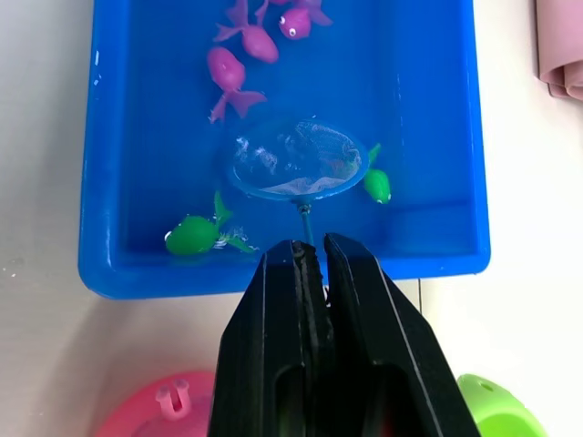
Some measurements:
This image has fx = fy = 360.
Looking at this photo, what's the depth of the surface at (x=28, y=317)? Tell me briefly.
Roughly 16.4 cm from the viewpoint.
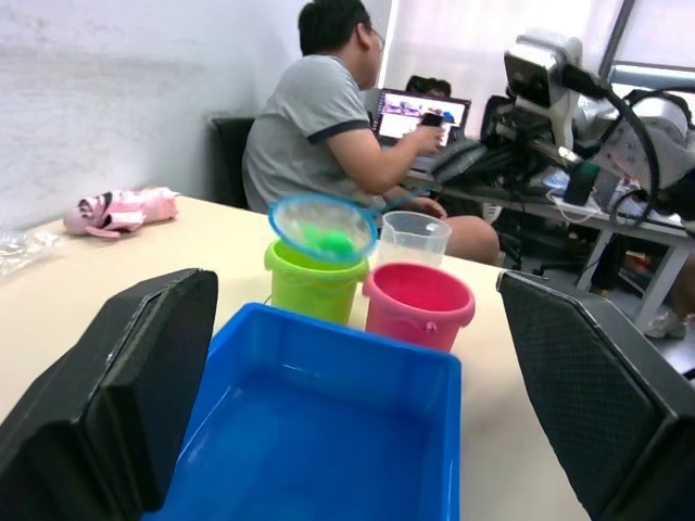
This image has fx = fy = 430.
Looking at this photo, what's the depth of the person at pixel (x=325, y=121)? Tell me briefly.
Roughly 98.8 cm from the viewpoint.
